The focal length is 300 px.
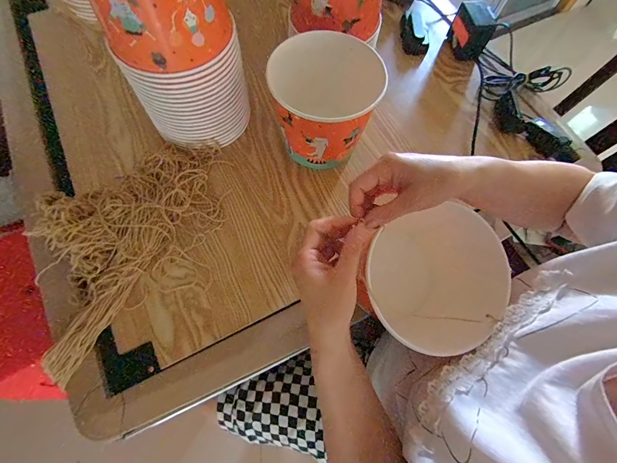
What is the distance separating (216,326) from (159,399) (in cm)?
10.9

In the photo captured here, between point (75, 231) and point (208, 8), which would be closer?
point (208, 8)

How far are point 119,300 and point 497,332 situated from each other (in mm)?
457

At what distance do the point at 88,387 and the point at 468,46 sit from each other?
0.858 m

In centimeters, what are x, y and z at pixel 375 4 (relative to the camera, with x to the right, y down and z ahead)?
(10.4, -35.3, 46.2)

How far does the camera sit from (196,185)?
459mm

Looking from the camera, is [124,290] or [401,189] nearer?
[401,189]

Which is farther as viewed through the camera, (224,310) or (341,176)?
(341,176)

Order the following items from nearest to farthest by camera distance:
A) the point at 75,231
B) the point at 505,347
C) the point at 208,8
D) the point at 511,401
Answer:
the point at 511,401
the point at 505,347
the point at 208,8
the point at 75,231

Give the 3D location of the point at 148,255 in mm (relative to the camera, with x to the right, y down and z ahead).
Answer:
(-224, 34, 415)

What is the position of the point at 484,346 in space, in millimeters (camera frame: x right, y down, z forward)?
(182, 119, 307)

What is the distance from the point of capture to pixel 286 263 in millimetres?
439

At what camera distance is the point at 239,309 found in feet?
1.354

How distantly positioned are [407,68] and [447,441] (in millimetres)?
636

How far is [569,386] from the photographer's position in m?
0.219

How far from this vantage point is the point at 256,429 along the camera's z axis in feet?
1.665

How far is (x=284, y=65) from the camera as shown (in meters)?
0.427

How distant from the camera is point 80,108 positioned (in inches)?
20.79

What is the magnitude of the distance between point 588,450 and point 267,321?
12.69 inches

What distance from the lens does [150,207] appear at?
431mm

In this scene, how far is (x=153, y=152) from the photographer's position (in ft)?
1.569

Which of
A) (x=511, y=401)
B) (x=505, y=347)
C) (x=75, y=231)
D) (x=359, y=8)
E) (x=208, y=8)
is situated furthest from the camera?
(x=359, y=8)

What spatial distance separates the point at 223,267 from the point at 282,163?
19.7 cm
